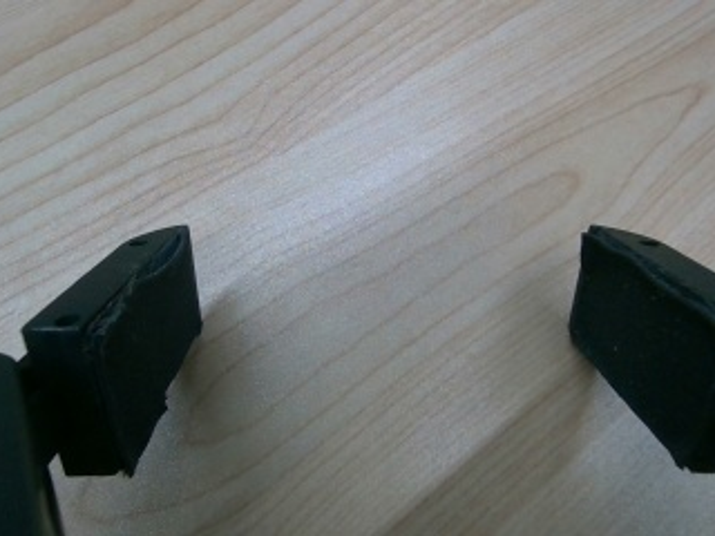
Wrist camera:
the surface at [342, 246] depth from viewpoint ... 4.3 inches
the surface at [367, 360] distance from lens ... 3.9 inches
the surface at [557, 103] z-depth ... 5.0 inches
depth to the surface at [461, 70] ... 5.2 inches
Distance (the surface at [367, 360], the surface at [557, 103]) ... 3.3 inches
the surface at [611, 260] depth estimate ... 3.0 inches
